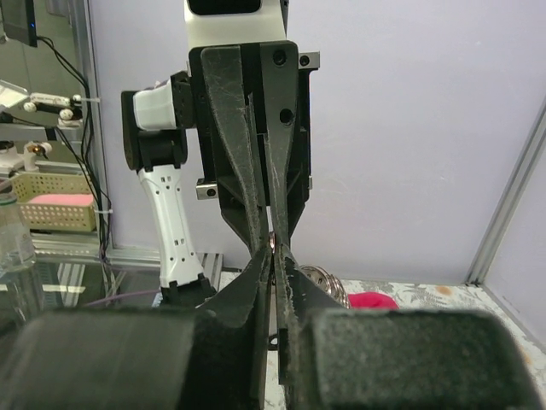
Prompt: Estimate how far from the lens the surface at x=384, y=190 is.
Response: About 84.0 cm.

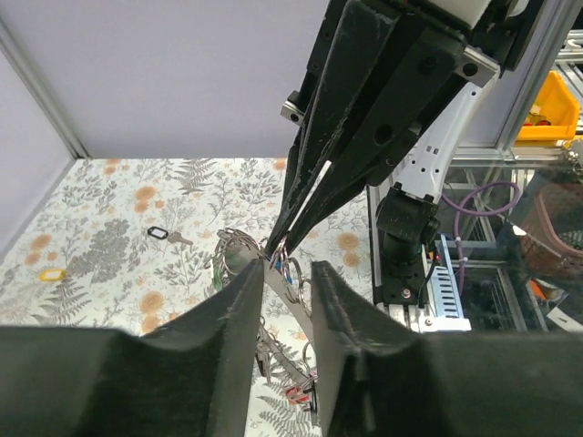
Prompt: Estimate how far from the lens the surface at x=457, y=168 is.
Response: About 78.0 cm.

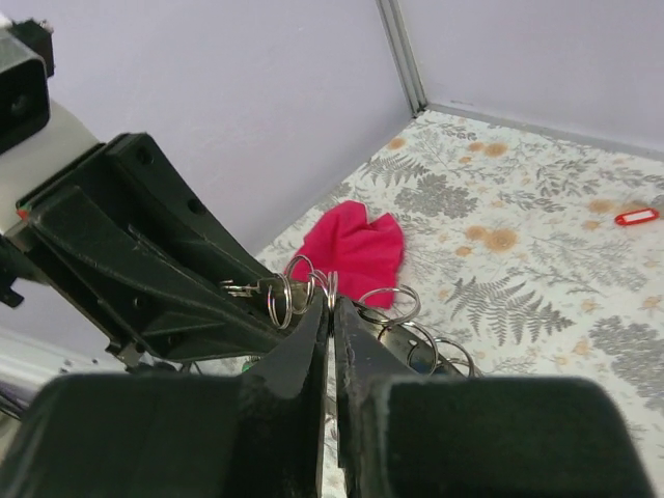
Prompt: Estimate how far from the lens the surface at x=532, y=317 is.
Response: About 50.3 cm.

